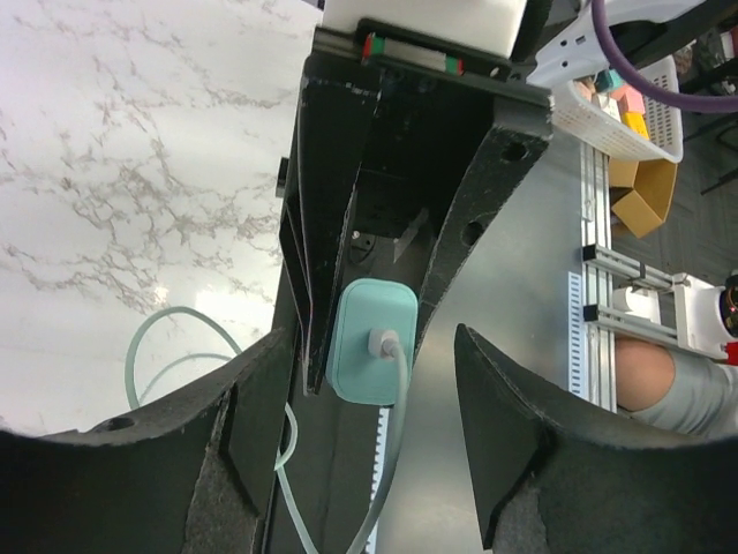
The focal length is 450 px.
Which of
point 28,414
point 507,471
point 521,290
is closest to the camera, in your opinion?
point 507,471

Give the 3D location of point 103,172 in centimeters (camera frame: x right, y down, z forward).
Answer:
(-27.8, -10.8, 45.8)

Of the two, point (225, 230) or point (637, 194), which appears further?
point (637, 194)

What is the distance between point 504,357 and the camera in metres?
0.110

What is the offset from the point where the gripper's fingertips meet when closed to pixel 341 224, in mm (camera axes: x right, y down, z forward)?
(-10, -37, 2)

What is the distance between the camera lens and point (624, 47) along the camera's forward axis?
398 millimetres

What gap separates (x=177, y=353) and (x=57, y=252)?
14.7cm

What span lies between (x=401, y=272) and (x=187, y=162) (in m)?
0.412

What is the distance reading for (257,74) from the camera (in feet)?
1.866

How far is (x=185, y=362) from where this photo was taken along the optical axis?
18.20 inches

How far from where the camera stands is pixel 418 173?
156 mm

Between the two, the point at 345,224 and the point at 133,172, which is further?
the point at 133,172

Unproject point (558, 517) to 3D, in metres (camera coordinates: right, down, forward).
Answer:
(0.026, 0.034, 0.065)

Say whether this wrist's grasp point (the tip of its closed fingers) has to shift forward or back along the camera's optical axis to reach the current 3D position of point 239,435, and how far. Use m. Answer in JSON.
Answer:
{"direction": "back", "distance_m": 0.057}

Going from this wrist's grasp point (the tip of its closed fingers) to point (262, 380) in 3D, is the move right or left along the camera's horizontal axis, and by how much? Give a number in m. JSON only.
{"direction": "left", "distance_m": 0.026}

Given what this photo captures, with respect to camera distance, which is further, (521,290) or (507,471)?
(521,290)

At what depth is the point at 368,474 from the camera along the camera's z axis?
1.752 feet

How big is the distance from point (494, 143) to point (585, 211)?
2.672 feet

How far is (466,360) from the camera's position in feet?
0.413

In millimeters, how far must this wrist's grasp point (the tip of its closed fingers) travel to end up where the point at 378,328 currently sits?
9

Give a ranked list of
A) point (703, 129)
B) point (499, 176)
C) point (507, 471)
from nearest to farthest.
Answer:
point (507, 471), point (499, 176), point (703, 129)

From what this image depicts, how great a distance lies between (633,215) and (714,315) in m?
1.263

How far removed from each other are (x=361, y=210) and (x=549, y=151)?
77.4 centimetres

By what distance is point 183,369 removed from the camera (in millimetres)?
461

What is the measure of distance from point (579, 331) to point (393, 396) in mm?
712

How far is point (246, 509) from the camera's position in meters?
0.098

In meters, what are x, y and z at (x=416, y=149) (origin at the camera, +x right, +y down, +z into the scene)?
(0.013, -0.042, 0.149)
